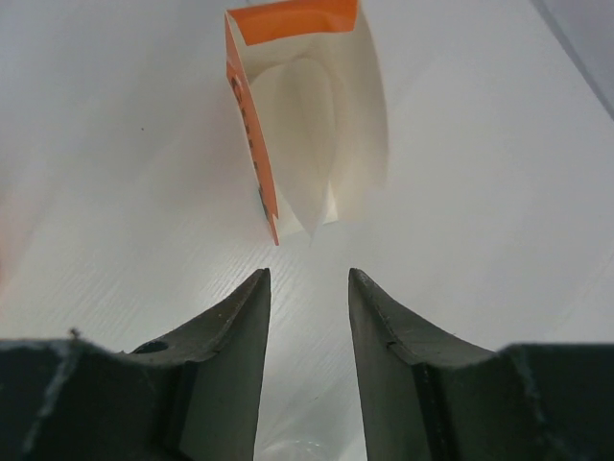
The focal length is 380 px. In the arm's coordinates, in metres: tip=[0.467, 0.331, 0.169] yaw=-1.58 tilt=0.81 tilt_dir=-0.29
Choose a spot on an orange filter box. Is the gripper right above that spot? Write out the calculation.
Orange filter box: at (303, 69)
Where the gripper would land: (257, 232)
Error right in the picture ≈ 0.034 m
Error up in the picture ≈ 0.120 m
Picture right, in the arm's axes = (cos(yaw), sin(yaw)) = (cos(-1.58), sin(-1.58)) = (-0.009, -1.000)
Picture up, in the arm's axes = (-sin(yaw), cos(yaw)) = (1.000, -0.009)
Move = error right × picture right + error up × picture up = 0.034 × (-0.009, -1.000) + 0.120 × (1.000, -0.009) = (0.120, -0.035) m
Target = tip + move = (0.467, 0.331) + (0.120, -0.035) = (0.587, 0.296) m
Distance to move = √(0.120² + (-0.035)²) = 0.125 m
Lined up (within 0.02 m)? 0.125 ≥ 0.02, so no
